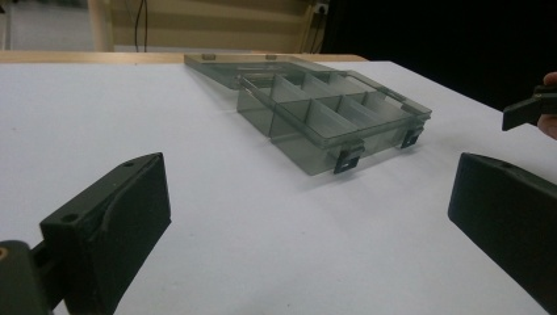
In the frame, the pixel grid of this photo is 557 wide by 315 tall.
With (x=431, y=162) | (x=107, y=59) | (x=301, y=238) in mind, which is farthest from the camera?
(x=107, y=59)

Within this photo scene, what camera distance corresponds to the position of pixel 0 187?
0.172 meters

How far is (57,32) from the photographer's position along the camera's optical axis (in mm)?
2163

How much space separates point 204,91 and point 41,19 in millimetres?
2914

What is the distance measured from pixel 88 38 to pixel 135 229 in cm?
273.8

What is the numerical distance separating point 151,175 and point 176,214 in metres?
0.114

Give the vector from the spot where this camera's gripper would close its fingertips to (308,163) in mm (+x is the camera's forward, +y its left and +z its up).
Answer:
(137, -16, -3)

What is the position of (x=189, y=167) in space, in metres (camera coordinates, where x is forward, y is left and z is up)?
(0.227, 0.071, -0.008)

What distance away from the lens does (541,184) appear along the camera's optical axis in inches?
2.78

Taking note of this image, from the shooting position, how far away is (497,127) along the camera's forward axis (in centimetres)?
47.8

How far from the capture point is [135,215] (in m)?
0.073

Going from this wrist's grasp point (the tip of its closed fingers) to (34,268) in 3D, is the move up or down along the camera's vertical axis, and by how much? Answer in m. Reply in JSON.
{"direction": "down", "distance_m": 0.018}

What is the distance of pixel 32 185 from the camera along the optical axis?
17.8 cm

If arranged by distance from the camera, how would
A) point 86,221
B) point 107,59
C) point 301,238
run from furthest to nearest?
point 107,59 > point 301,238 > point 86,221

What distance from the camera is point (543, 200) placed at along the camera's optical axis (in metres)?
0.068

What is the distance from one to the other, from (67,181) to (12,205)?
0.097ft

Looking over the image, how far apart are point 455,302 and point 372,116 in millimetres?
179

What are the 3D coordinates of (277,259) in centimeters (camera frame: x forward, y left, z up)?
(17.6, 0.0, -6.3)

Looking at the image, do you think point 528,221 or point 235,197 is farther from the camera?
point 235,197

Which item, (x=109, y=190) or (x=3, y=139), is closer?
(x=109, y=190)

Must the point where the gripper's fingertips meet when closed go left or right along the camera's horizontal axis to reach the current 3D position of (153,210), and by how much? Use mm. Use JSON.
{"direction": "left", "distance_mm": 46}

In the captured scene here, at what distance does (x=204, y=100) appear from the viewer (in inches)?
12.77

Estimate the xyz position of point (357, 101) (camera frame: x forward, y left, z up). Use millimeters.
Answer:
(341, -95, 67)

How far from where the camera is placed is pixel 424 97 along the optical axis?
52.9 centimetres

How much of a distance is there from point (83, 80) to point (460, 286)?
38.4 cm

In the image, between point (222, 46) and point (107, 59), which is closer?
point (107, 59)

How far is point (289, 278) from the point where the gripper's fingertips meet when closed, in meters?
0.089
